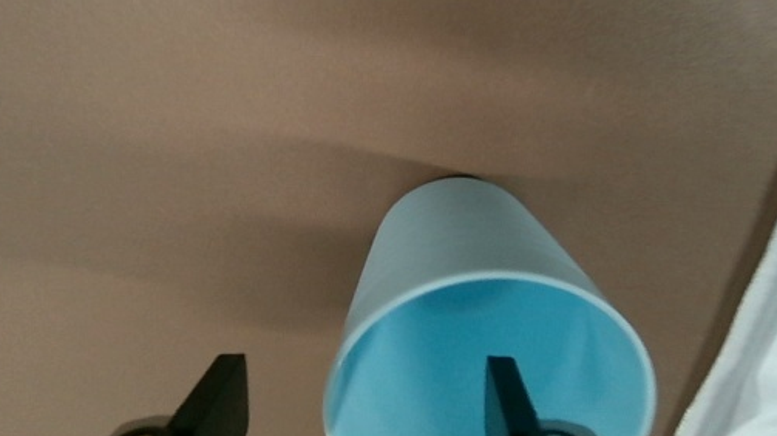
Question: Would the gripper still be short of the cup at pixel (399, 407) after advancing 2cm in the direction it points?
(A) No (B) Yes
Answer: A

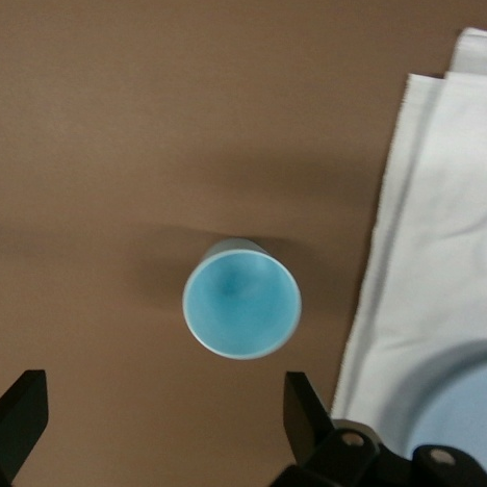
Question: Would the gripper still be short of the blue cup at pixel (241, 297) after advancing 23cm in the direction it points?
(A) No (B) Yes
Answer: A

